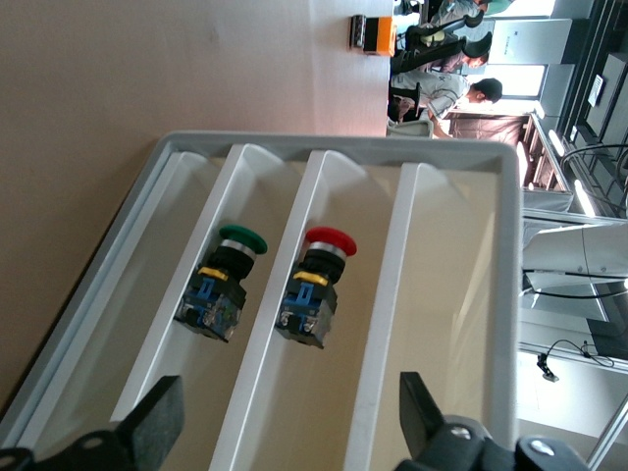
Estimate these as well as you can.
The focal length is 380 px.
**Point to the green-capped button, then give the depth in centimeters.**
(224, 294), 24.9 cm

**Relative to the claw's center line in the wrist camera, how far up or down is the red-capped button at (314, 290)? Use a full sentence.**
In the end effector frame, the vertical misalignment between the approach axis and the red-capped button at (314, 290) is 2.2 cm up.

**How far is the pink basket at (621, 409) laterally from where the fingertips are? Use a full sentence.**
No pink basket in view, so I can't say.

